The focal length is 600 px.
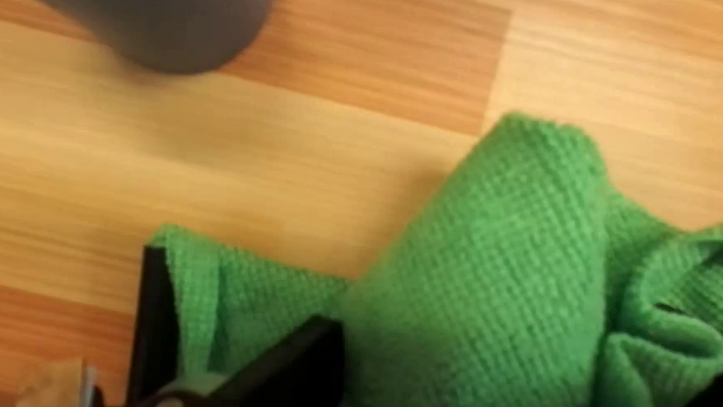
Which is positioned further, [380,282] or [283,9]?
[283,9]

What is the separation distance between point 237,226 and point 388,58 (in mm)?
61

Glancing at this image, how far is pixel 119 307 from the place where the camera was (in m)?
0.164

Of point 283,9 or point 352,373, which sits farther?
point 283,9

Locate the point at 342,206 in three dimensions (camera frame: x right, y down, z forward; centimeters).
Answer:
(-0.5, 0.1, 16.5)

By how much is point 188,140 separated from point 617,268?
115 millimetres

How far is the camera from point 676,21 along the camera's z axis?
166 millimetres

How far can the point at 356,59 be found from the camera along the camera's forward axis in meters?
0.165

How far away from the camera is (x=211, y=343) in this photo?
14.3 cm

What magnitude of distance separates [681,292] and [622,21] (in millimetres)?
75

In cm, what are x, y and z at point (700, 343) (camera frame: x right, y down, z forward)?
(6.8, 2.8, 12.0)

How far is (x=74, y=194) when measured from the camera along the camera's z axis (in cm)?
16.5

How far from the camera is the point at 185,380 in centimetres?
10.7

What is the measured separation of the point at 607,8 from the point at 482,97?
0.041 m

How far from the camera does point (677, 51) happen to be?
0.166 metres

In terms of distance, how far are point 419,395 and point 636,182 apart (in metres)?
0.090

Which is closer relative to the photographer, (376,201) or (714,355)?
(714,355)

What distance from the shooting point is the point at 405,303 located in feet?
0.409

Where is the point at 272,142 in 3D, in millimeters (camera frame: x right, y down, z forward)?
(-24, -16, 165)

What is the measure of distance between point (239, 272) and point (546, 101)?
0.307ft

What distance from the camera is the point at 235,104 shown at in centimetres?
16.5
